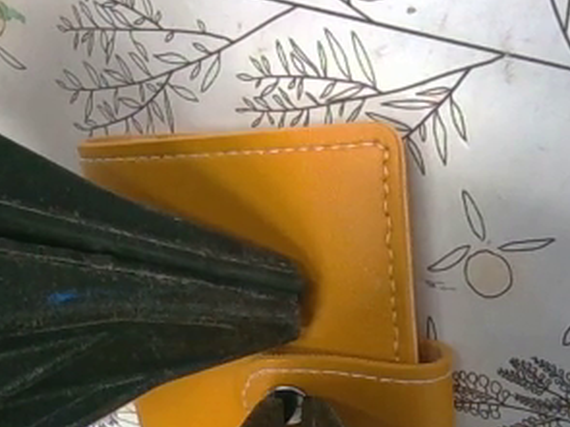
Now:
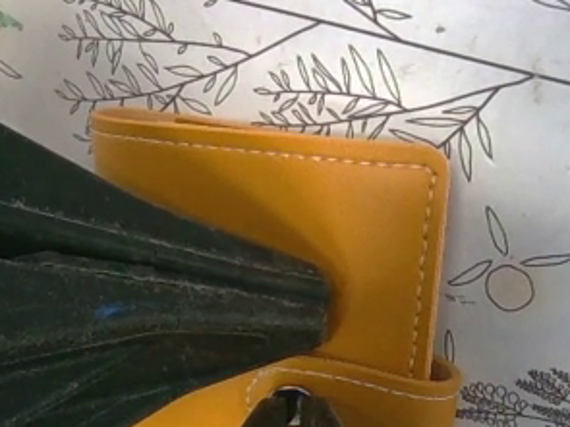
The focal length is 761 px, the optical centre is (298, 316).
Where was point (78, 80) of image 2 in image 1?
[76, 70]
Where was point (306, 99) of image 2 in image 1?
[285, 84]
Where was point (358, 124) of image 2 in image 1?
[336, 108]
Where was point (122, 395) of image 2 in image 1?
[96, 374]
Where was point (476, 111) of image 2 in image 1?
[449, 92]
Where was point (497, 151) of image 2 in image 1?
[471, 133]
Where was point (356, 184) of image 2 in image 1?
[327, 167]
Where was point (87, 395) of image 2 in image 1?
[61, 373]
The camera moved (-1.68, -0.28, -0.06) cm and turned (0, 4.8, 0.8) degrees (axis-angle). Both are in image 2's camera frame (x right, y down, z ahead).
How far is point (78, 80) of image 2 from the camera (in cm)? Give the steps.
Match in image 1: (76, 70)
Lens distortion: small
With the camera's turn undone = (76, 70) rotated by (0, -4.8, -0.8) degrees = (1, 67)
Disparity in x = 1 - 78 = -77 px
Pixels from centre = 1 - 298 = -297 px
Depth = (focal length * move right - pixels from centre * move ahead) / disparity = (761 * (-1.68) - (-297) * (-0.06)) / (-77) = (-1278.48 - 17.82) / (-77) = -1296.3 / (-77) = 16.8 cm
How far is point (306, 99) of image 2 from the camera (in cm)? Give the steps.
Match in image 1: (285, 84)
Lens distortion: small
With the camera's turn undone = (285, 84) rotated by (0, -4.8, -0.8) degrees = (218, 83)
Disparity in x = 218 - 306 = -88 px
Pixels from centre = 218 - 298 = -80 px
Depth = (focal length * move right - pixels from centre * move ahead) / disparity = (761 * (-1.68) - (-80) * (-0.06)) / (-88) = (-1278.48 - 4.8) / (-88) = -1283.28 / (-88) = 14.6 cm
